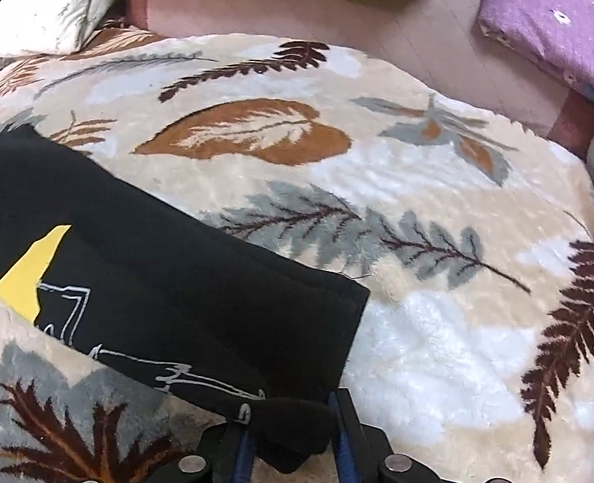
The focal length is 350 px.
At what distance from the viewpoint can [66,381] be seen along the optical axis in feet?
0.45

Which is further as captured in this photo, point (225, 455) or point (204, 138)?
point (204, 138)

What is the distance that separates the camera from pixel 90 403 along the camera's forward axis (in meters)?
0.13

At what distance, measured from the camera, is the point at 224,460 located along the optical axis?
0.07 meters

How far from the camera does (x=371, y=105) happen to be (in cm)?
32.0

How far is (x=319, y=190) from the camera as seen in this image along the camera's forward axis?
214mm

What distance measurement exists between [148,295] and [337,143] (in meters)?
0.19

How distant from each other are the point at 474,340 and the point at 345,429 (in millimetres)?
115

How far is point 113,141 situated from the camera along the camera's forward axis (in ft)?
0.86

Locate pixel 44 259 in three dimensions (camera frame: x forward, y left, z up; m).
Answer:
(0.160, 0.142, -0.003)

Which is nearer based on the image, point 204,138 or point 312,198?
point 312,198

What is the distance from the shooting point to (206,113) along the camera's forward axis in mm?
289

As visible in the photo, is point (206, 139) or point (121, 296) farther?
point (206, 139)

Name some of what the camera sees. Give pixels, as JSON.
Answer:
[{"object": "pants", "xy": [125, 262]}, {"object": "purple folded cloth", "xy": [577, 44]}]

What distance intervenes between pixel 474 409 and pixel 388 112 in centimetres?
27.2

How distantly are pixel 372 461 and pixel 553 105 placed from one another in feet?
1.46

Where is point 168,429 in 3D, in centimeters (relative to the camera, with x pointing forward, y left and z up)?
(12.9, 5.7, -8.1)

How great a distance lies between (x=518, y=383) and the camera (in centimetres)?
15.1
